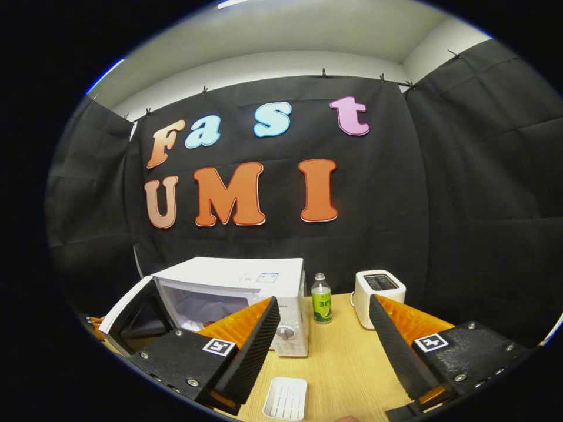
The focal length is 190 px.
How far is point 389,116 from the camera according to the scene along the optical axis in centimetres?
77.4

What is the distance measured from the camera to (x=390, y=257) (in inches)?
28.68

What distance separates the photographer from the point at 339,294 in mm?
750

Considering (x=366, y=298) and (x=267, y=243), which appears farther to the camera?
(x=267, y=243)

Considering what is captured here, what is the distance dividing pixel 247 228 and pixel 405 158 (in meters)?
0.845

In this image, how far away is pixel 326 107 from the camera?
31.80 inches

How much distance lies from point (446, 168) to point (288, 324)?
0.941 metres

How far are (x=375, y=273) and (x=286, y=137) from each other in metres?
0.752

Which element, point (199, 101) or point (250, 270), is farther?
point (199, 101)

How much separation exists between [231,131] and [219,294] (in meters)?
0.829

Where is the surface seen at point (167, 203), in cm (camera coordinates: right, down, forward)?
(-61.7, -5.1, 87.6)

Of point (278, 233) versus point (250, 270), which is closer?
point (250, 270)

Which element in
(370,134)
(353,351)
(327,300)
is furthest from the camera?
(370,134)

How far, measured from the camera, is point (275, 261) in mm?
578

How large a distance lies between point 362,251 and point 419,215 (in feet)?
1.153

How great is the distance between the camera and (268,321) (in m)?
0.116

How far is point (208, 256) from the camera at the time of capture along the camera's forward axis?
85.2 centimetres

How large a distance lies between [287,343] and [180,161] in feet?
3.335

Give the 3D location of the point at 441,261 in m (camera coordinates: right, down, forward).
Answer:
(0.731, 0.272, 0.610)

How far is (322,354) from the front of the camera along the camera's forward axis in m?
0.332

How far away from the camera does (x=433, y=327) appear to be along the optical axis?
0.199 feet

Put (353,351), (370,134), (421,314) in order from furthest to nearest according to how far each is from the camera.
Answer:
(370,134)
(353,351)
(421,314)

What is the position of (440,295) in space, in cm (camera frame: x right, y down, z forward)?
(72.9, 46.9, 56.6)
